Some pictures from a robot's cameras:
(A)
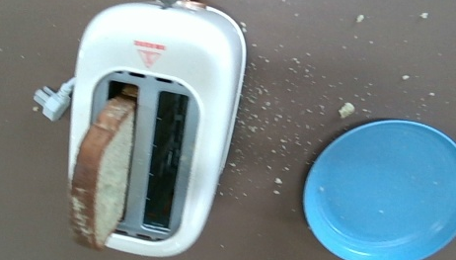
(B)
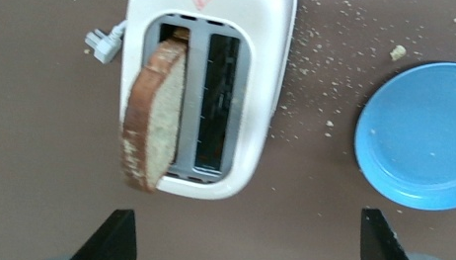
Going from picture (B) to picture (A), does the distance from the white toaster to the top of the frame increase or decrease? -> increase
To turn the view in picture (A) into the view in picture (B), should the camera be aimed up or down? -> down
